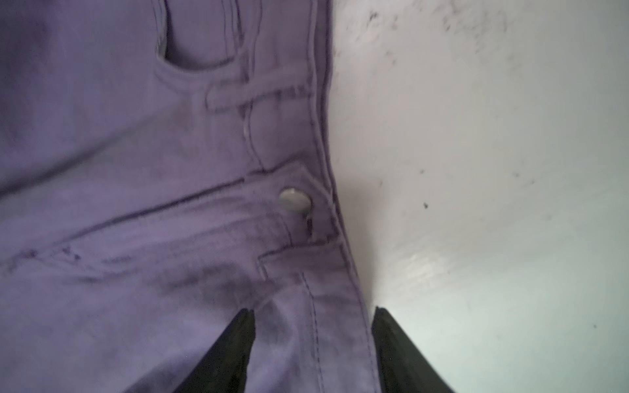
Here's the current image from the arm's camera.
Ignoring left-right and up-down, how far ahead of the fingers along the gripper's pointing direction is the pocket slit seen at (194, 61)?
~8.0 centimeters
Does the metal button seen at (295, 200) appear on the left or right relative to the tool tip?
left
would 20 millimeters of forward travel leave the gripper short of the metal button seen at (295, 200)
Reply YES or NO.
YES
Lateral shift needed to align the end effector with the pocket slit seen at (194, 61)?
6.8 centimeters to the left
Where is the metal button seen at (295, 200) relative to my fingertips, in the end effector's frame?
1.1 centimeters to the left, then 2.9 centimeters up, then 4.9 centimeters forward
